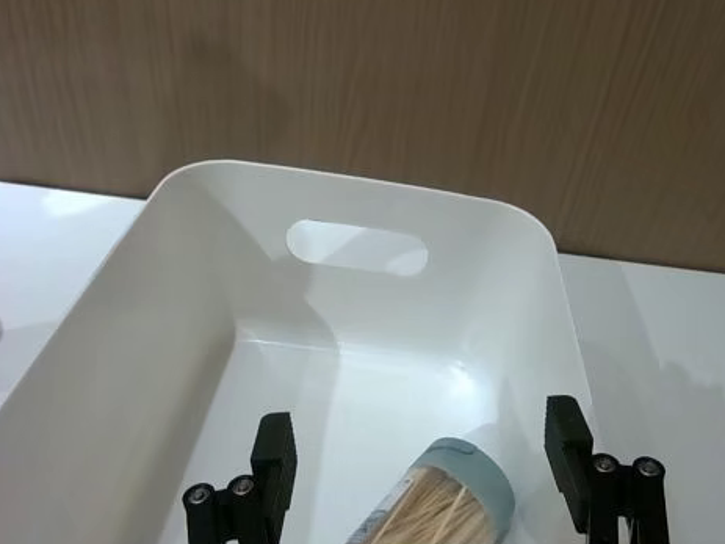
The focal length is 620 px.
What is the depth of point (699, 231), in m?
0.492
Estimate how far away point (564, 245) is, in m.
0.503
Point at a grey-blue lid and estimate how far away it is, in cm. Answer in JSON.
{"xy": [459, 456], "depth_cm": 28.2}
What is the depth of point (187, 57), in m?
0.412
